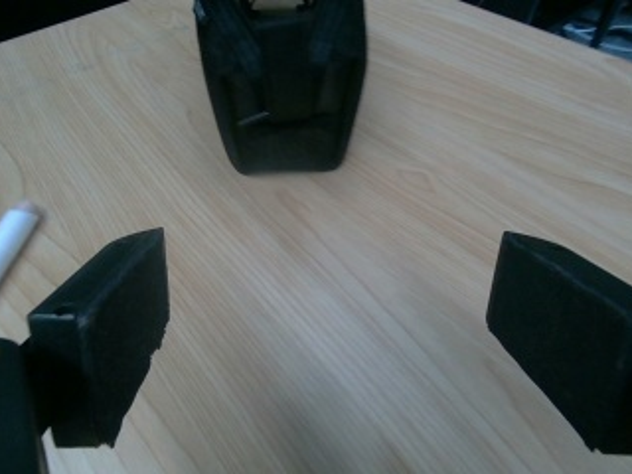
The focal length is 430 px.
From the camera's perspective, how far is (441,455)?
0.138 m

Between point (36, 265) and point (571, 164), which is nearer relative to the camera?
point (36, 265)

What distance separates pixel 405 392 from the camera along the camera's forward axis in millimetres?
151

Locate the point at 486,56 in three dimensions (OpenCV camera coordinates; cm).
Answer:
(11.6, -12.3, 30.0)

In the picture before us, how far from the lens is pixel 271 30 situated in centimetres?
16.0

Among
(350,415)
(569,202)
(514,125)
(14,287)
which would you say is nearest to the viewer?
(350,415)

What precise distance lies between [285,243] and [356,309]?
4.4 cm

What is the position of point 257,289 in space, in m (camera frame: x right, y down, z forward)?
(-0.024, 0.022, 0.176)

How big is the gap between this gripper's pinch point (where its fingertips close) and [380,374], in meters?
0.064

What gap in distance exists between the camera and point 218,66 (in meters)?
0.172

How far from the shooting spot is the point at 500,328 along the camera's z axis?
0.318 ft

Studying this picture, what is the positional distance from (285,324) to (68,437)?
10.5 cm

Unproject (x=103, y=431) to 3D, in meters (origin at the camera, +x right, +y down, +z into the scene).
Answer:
(-0.034, 0.031, 0.066)

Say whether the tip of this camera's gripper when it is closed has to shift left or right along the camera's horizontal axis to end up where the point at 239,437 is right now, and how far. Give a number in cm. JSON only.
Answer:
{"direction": "left", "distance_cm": 2.6}

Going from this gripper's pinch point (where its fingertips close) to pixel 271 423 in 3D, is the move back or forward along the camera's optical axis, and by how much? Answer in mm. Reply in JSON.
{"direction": "forward", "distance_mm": 30}

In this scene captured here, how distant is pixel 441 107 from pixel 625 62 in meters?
0.137

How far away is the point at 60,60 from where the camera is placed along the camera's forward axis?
29.6cm

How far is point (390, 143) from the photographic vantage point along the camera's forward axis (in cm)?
23.9

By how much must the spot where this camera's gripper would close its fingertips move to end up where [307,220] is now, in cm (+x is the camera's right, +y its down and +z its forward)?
(-0.5, -1.4, 8.8)

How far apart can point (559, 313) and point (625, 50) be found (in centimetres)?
178.1

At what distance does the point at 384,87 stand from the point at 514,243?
206 mm

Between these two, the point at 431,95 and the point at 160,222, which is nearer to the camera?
the point at 160,222

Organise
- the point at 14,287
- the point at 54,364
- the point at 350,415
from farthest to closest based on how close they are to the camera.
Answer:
1. the point at 14,287
2. the point at 350,415
3. the point at 54,364

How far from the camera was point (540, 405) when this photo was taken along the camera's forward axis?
0.150 meters

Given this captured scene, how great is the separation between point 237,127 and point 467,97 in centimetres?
15.3

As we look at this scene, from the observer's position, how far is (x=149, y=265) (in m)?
0.085
